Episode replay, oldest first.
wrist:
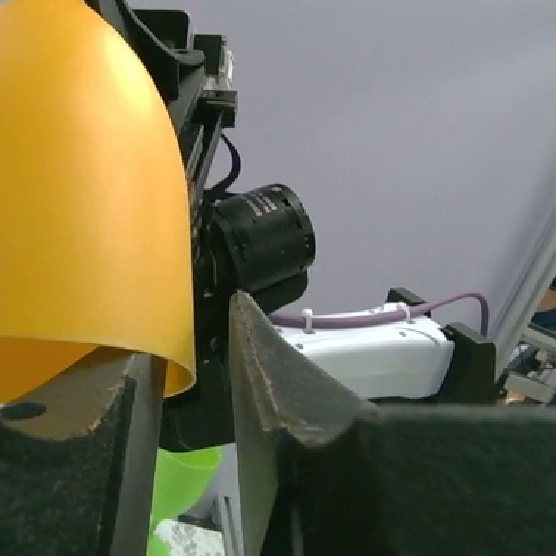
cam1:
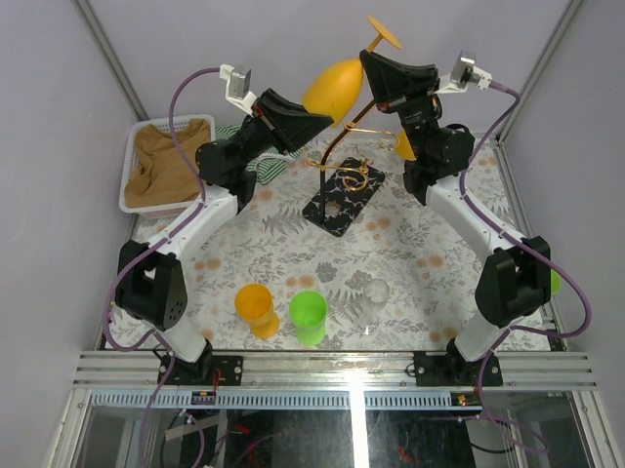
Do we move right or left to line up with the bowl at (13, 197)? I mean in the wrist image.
Left
